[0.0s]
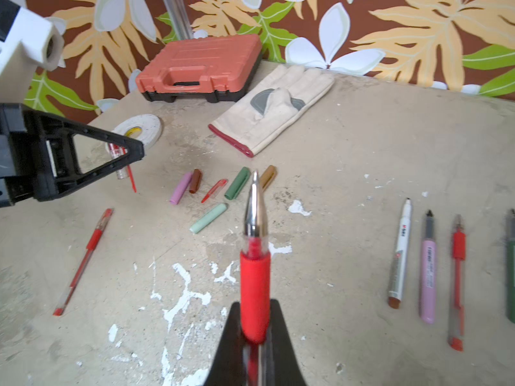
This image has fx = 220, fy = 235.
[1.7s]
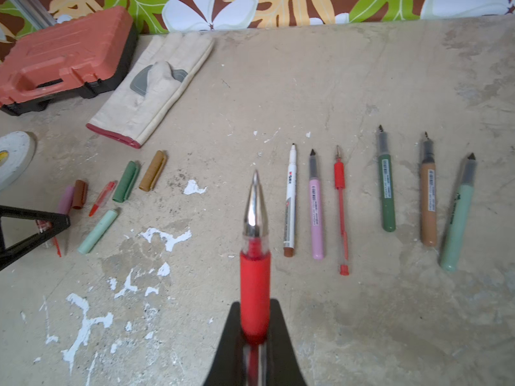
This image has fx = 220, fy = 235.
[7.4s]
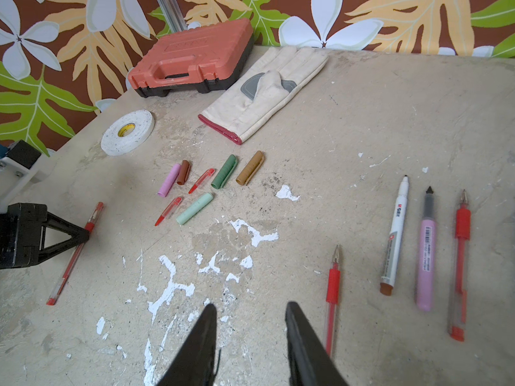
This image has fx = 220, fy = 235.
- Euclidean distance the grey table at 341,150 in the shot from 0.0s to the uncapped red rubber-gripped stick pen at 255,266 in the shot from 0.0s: 12.8 in
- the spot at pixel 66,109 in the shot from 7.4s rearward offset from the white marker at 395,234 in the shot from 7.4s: 11.9 in
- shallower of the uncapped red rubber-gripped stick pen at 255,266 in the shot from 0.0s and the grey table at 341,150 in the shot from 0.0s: the uncapped red rubber-gripped stick pen
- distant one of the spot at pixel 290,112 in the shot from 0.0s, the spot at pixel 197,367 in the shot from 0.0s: the spot at pixel 290,112 in the shot from 0.0s
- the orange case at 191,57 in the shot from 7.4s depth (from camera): 17.7 in
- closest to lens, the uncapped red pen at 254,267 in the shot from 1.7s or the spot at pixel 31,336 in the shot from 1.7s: the uncapped red pen at 254,267 in the shot from 1.7s
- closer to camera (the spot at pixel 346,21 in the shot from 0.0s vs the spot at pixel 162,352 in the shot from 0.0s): the spot at pixel 162,352 in the shot from 0.0s
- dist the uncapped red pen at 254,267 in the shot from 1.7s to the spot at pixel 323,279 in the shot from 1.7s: 6.4 in
